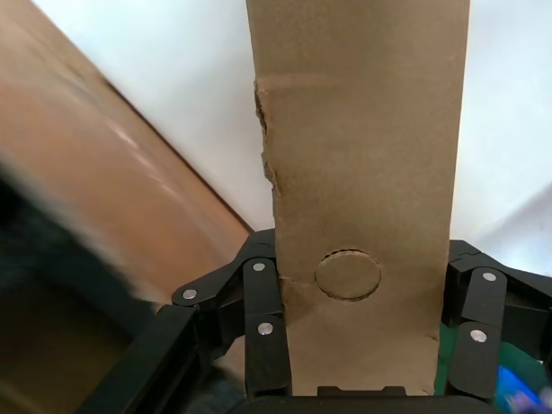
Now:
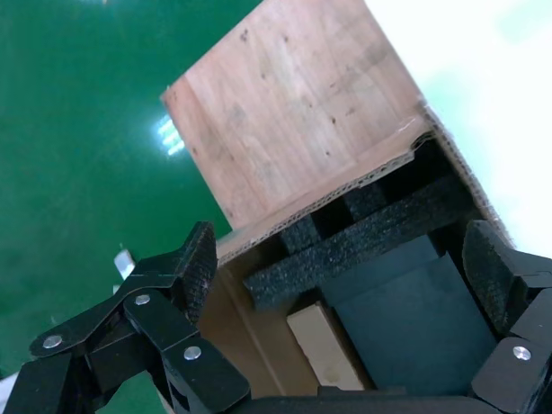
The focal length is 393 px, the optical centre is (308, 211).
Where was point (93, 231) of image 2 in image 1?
out of view
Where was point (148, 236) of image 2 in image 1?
out of view
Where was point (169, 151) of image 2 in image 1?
out of view
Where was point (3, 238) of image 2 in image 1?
out of view
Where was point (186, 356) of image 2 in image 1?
on the gripper
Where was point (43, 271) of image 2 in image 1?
out of view
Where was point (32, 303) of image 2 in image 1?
out of view
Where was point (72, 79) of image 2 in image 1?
out of view
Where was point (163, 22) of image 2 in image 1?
out of view
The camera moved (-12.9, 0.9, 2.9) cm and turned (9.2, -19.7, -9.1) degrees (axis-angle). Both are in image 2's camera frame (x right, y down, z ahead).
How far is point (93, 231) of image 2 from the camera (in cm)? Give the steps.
In image 1: out of view, so can't triangulate
Depth by eye ≈ 42.5 cm
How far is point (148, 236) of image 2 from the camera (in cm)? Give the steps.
In image 1: out of view, so can't triangulate
Depth by eye ≈ 41.0 cm
